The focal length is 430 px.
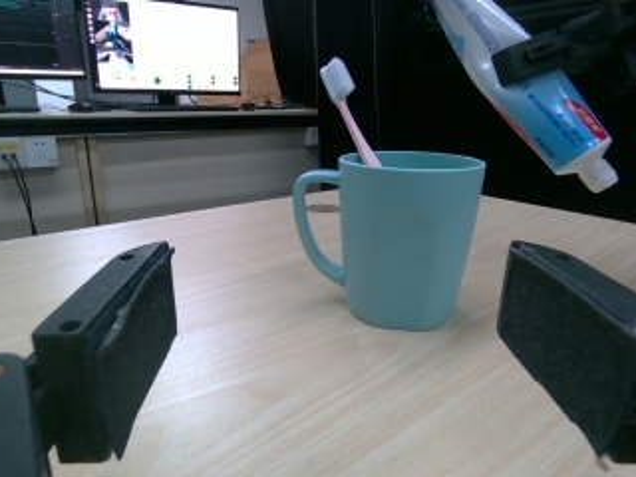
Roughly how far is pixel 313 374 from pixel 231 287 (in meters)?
0.123

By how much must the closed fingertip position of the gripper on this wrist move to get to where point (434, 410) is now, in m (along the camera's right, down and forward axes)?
(0.050, 0.072, 0.088)

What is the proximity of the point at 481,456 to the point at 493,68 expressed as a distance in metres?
0.246

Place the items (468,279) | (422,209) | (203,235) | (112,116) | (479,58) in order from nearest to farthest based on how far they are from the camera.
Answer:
(422,209) → (479,58) → (468,279) → (203,235) → (112,116)

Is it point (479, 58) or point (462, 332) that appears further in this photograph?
point (479, 58)

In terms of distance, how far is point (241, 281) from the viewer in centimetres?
33.6

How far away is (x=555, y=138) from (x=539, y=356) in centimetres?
24.3

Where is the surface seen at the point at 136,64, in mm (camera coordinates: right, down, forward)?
(-696, -664, 1604)

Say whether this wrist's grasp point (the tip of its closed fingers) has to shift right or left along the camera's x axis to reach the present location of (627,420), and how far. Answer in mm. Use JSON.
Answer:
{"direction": "right", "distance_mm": 44}

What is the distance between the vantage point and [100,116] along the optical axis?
0.985 metres

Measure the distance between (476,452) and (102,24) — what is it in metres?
1.800

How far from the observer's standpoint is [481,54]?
30.4 cm

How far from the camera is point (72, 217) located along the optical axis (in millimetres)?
1332

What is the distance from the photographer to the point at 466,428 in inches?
7.54

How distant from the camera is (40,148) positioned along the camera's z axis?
3.963ft

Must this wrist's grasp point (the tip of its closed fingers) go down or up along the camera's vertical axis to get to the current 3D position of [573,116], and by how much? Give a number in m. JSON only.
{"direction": "up", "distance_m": 0.086}

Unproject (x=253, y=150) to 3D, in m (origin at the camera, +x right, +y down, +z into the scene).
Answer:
(-0.261, -0.354, 1.717)

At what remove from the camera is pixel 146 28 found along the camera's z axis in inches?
62.47

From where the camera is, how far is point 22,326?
0.258 m

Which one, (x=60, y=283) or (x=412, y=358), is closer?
(x=412, y=358)

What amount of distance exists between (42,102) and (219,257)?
1.575m

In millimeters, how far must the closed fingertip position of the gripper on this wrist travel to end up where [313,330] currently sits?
161

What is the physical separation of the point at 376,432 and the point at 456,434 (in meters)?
0.034

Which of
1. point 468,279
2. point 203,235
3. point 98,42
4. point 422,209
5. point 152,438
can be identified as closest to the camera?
point 152,438

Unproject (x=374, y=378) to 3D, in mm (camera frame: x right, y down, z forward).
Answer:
(29, 72, 223)

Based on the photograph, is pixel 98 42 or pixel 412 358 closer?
pixel 412 358

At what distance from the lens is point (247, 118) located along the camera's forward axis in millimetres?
1239
